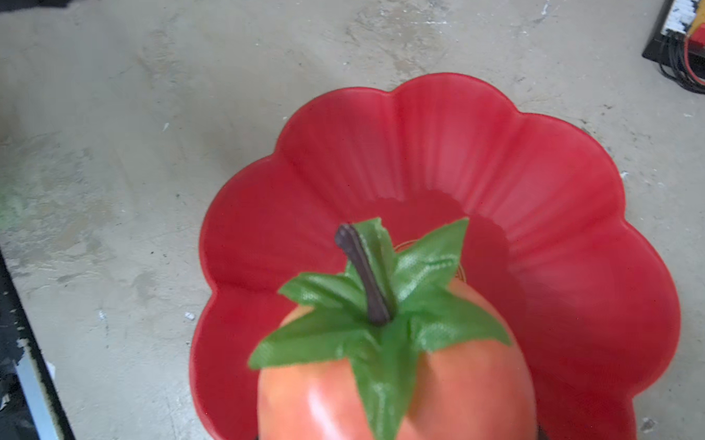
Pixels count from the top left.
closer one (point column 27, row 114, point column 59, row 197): Point column 59, row 197.
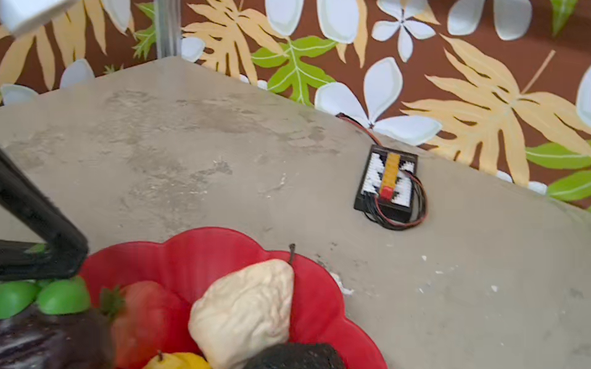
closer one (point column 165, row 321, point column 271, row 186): Point column 165, row 321.
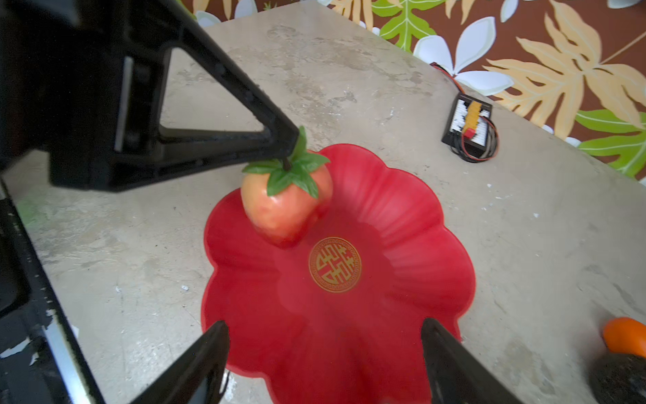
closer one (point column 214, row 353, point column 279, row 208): Point column 214, row 353.
